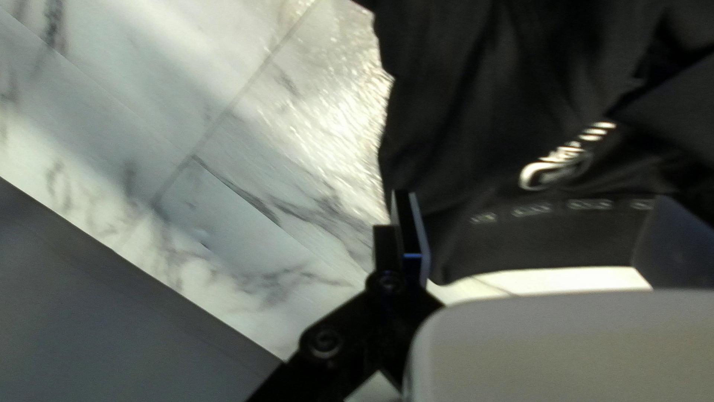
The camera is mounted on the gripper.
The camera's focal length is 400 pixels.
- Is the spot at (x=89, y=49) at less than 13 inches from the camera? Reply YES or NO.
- YES
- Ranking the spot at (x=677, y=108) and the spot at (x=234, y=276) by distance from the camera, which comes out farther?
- The spot at (x=234, y=276) is deeper.
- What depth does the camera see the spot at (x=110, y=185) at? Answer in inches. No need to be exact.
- That's 12 inches.
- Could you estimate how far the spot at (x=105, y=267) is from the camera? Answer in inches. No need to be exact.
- Its depth is about 15 inches.
